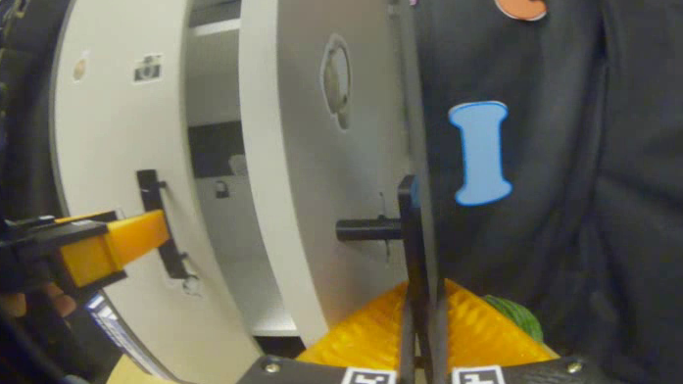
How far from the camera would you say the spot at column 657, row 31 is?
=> 36 cm.
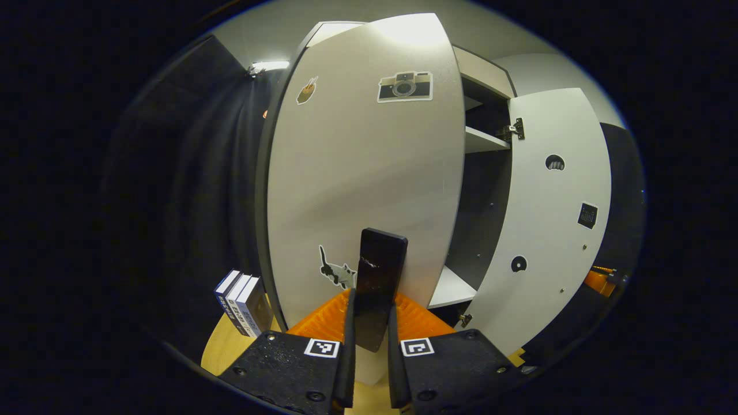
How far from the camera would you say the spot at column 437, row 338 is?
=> 6 cm.
